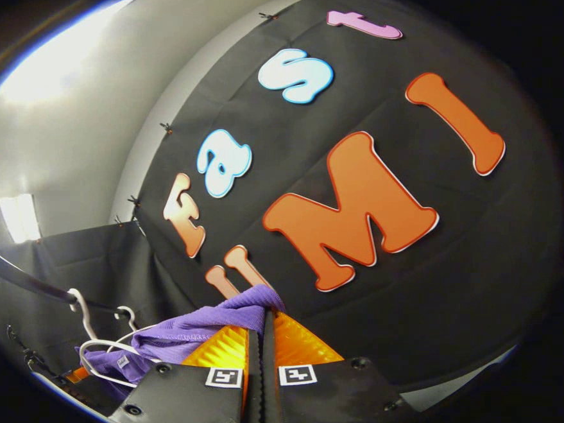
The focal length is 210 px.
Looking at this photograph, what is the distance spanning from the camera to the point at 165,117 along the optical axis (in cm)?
151.4

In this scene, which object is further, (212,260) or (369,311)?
(212,260)

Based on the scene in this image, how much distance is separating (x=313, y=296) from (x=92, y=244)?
1.103 m

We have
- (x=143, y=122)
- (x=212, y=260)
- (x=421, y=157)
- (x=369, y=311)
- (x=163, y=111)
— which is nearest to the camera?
(x=421, y=157)

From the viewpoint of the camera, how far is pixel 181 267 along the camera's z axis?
2.854ft

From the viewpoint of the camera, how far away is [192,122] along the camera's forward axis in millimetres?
791

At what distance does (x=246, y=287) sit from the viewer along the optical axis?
665 millimetres

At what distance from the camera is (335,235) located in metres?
0.507

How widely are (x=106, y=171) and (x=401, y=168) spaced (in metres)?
2.793

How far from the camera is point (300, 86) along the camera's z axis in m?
0.526

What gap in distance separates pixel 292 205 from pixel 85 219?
301.8cm

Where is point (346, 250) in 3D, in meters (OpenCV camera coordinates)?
(0.167, 0.110, 0.496)

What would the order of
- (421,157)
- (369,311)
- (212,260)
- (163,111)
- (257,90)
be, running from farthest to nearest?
(163,111)
(212,260)
(257,90)
(369,311)
(421,157)

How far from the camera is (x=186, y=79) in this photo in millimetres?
1408

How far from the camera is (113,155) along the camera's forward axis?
171.1 centimetres

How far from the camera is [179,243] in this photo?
0.855 metres

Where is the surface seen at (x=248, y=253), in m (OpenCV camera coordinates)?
(-0.107, 0.157, 0.648)

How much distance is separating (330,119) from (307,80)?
0.184 meters

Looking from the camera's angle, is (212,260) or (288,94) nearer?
(288,94)

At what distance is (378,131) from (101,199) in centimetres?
307.5

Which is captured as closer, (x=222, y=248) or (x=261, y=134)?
(x=261, y=134)

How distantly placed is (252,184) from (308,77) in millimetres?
438

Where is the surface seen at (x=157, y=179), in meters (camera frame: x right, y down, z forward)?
(-0.664, -0.208, 0.948)
